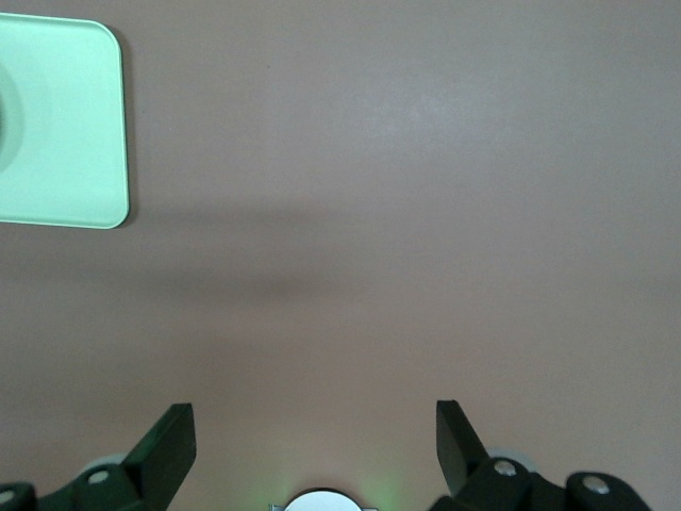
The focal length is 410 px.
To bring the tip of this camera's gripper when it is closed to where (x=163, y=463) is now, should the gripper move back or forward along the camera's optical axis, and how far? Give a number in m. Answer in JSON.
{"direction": "back", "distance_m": 0.041}

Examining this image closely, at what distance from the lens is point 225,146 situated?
0.558 metres

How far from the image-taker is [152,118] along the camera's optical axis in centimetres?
55.0

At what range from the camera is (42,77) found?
535 mm

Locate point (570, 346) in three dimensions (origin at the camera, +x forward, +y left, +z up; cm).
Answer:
(62.6, -34.9, -13.7)

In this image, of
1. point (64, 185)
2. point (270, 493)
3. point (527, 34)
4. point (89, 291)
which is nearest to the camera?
point (527, 34)

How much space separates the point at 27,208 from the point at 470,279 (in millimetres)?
642

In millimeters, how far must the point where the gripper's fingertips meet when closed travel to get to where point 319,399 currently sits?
514

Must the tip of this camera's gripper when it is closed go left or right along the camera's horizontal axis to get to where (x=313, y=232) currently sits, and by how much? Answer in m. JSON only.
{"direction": "left", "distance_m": 0.031}

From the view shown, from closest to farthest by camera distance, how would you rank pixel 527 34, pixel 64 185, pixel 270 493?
pixel 527 34 → pixel 64 185 → pixel 270 493

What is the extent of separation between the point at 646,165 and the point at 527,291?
0.765 ft

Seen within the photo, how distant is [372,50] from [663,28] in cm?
36.9

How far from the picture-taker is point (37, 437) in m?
0.667

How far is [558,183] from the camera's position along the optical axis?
1.863ft

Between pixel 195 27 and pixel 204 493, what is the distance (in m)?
0.718

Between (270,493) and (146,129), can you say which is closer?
(146,129)

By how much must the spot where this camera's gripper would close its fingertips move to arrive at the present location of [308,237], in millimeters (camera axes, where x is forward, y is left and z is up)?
(424, 39, 87)

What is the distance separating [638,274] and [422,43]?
453 mm

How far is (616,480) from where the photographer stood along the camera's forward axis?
3.76 inches

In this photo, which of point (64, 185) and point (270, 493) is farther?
point (270, 493)

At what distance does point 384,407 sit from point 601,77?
0.560 metres

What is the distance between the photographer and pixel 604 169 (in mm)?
563

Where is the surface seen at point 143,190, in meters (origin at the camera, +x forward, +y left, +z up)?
(0.572, 0.279, 0.094)

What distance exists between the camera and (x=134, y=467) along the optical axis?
0.113 m

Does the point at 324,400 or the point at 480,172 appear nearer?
the point at 480,172

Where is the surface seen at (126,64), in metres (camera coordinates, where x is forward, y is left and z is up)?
(0.533, 0.284, 0.252)

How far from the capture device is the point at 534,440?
26.26 inches
